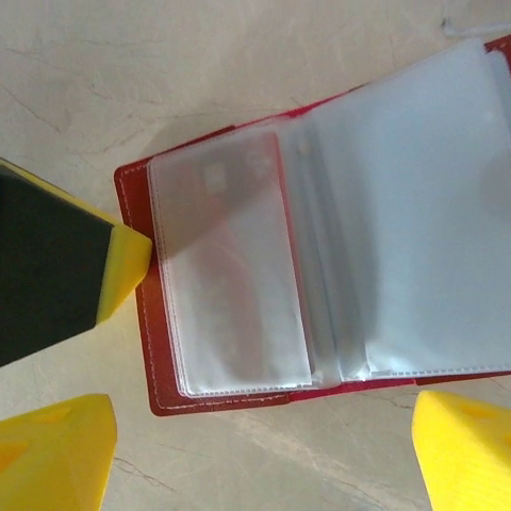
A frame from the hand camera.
Align with the red card holder near x=186, y=400: left or right?
left
Please estimate how far the red card holder near x=186, y=400 lies ahead of the gripper tips along its pointing axis. Answer in metres.
approx. 0.053 meters
